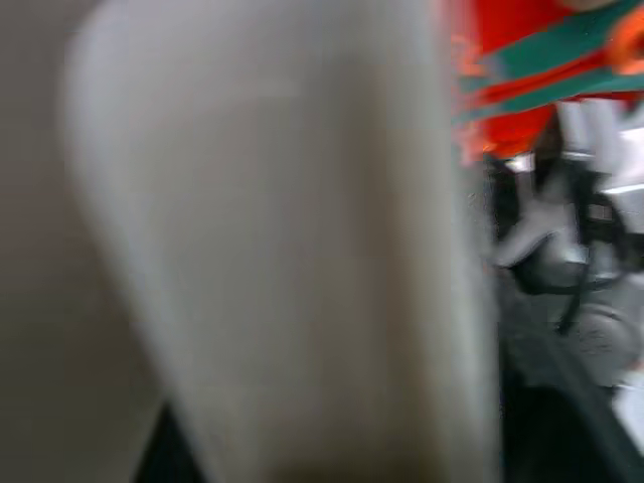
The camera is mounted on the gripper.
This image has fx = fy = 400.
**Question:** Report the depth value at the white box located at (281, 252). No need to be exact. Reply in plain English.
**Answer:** Maybe 3 inches.

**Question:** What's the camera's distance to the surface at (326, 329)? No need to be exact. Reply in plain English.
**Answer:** Its depth is about 3 inches.

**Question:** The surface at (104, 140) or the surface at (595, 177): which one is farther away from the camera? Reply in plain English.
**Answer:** The surface at (595, 177) lies farther out.

